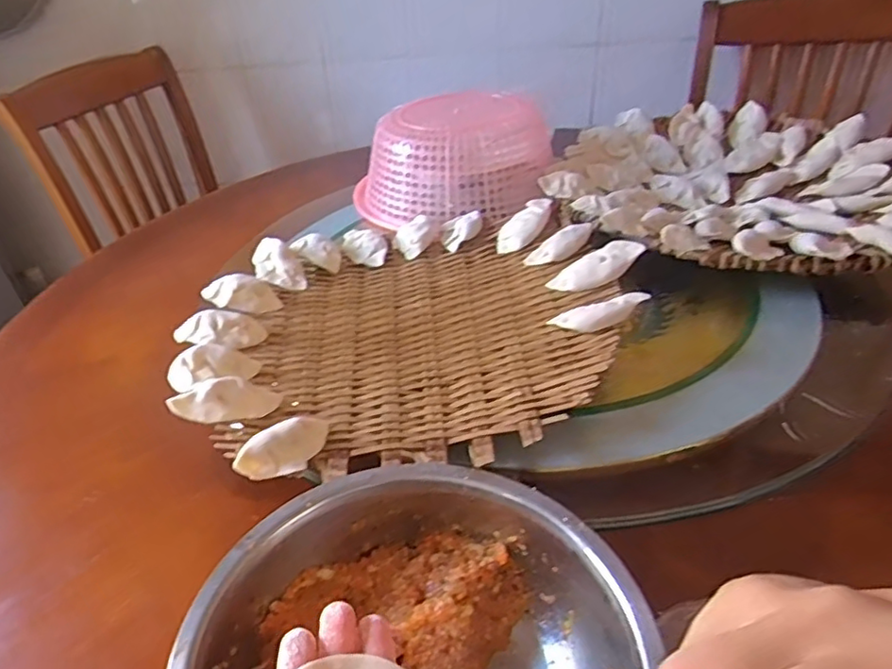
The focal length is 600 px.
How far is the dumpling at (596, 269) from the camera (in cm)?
55.5
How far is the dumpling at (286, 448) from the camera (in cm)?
42.8
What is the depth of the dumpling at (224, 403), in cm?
46.3
